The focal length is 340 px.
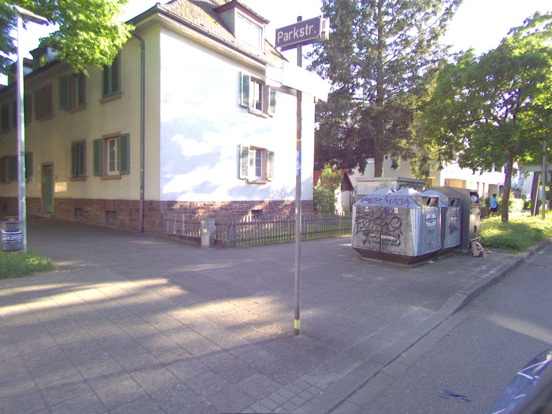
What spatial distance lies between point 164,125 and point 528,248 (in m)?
11.5

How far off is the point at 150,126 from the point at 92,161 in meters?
3.84

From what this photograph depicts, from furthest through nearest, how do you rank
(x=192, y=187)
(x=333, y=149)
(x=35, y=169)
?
1. (x=333, y=149)
2. (x=35, y=169)
3. (x=192, y=187)

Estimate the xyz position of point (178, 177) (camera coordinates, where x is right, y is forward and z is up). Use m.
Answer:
(-3.23, 11.10, 0.93)

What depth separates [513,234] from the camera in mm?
11313

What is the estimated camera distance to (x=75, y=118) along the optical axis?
13632 mm

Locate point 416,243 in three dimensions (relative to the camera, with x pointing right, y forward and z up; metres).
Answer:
(2.84, 7.18, -0.71)

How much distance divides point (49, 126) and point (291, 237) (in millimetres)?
12364

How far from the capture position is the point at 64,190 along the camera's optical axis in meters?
14.3

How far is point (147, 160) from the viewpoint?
10.9 m

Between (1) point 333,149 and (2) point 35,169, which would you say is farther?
(1) point 333,149

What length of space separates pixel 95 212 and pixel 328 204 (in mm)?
11928

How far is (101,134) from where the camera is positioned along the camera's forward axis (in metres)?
12.4

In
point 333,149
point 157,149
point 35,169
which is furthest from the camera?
point 333,149

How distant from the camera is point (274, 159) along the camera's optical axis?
50.2 ft

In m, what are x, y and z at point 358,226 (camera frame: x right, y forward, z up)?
(1.89, 8.02, -0.43)

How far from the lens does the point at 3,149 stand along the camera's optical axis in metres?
18.7

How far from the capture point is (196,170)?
11.7 meters

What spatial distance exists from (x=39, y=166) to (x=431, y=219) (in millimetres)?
16784

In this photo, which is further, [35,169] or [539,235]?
[35,169]

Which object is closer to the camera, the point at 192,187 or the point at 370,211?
the point at 370,211

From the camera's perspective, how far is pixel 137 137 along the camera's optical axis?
439 inches

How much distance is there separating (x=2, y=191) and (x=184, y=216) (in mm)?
15028
